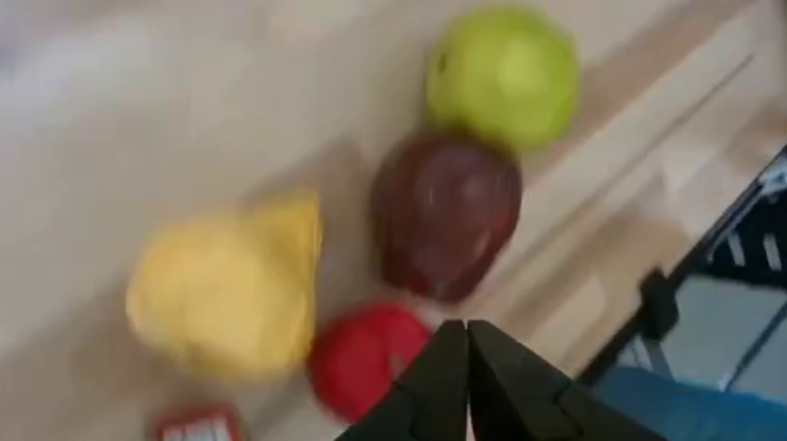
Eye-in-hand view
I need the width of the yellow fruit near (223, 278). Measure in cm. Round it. 7
